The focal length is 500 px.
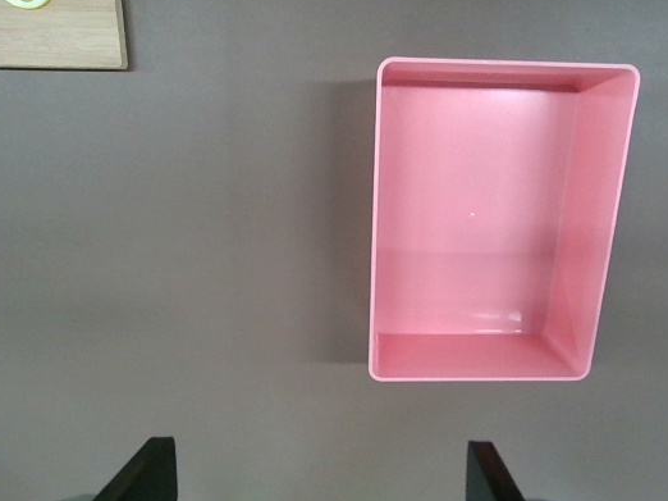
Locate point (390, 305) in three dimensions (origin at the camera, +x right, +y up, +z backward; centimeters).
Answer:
(7.0, -6.8, -60.4)

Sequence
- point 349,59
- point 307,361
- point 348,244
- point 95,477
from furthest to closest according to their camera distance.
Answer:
point 95,477 > point 307,361 > point 348,244 > point 349,59

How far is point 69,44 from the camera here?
52.7 centimetres

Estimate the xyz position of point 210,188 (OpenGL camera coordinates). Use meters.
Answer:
(-0.140, 0.069, -0.573)

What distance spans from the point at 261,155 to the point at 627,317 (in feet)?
1.621

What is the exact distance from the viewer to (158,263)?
1.956ft

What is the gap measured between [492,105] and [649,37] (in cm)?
18.2

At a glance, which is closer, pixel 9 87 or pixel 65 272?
pixel 9 87

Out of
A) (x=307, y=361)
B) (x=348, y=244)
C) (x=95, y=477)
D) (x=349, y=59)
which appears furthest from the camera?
(x=95, y=477)

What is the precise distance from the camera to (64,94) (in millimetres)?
550

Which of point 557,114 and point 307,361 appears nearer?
point 557,114

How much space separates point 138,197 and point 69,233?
9.4 centimetres

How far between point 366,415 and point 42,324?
42.1cm

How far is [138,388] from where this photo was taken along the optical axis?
0.639 metres

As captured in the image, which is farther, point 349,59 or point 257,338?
point 257,338

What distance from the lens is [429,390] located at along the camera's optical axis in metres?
0.635

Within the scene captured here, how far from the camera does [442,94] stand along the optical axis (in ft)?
1.774

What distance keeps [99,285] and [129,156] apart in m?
0.160

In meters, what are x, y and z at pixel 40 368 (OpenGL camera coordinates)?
(-0.370, -0.149, -0.633)

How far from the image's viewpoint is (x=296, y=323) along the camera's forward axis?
61.4 cm

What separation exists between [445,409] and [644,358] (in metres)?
0.268

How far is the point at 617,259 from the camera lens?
0.586 m

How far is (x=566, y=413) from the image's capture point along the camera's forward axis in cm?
64.1
